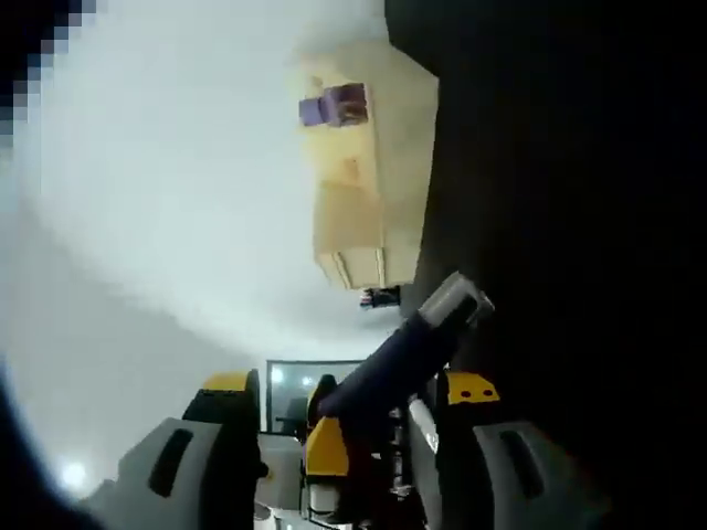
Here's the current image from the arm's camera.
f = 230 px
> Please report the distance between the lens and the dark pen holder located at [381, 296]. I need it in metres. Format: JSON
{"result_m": 0.780}
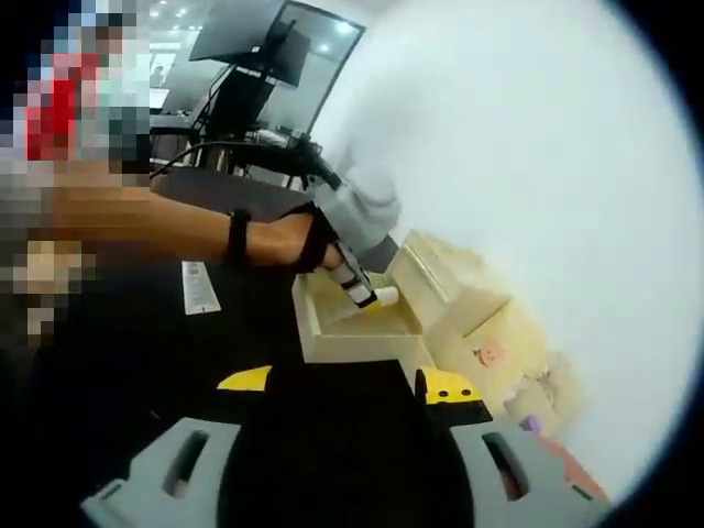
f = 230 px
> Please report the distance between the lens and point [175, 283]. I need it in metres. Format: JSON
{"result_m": 0.236}
